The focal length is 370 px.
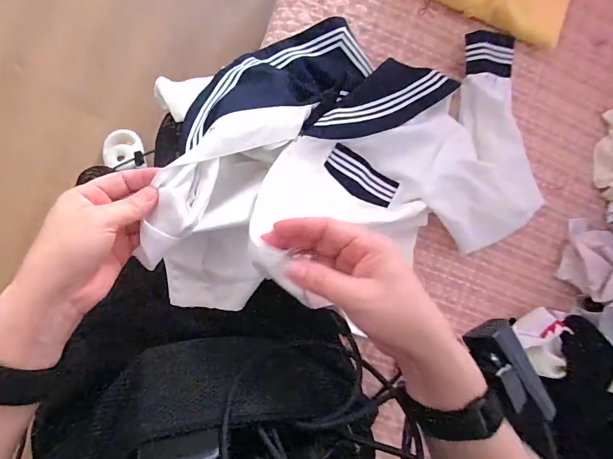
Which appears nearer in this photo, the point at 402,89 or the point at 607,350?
the point at 402,89

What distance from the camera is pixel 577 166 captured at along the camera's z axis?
608mm

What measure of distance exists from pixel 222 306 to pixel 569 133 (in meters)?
0.60

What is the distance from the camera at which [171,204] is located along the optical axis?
0.950 ft

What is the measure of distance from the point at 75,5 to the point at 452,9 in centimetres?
102.2

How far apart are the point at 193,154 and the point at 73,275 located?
0.13 meters

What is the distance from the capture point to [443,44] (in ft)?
1.76

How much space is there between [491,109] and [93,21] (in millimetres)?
1062

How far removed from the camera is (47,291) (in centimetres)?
23.7

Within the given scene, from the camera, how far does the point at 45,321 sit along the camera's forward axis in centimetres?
24.1

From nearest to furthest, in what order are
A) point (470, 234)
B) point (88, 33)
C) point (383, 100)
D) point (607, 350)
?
point (383, 100) → point (470, 234) → point (607, 350) → point (88, 33)

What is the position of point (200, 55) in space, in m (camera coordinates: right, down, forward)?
(-0.318, -0.521, 1.060)

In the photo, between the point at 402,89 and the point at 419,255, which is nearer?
the point at 402,89

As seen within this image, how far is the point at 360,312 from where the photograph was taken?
25.6 cm

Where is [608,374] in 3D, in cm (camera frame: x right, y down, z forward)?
(44.0, 21.2, 58.4)

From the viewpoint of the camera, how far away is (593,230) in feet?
2.02

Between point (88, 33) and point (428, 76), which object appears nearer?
point (428, 76)

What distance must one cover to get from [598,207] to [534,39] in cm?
28.3

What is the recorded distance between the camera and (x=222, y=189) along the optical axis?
412 millimetres

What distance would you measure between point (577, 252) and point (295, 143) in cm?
48.3

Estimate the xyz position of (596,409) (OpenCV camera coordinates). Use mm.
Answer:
(437, 272, 605)

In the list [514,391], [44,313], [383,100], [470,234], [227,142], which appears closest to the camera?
[44,313]

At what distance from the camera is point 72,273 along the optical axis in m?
0.25
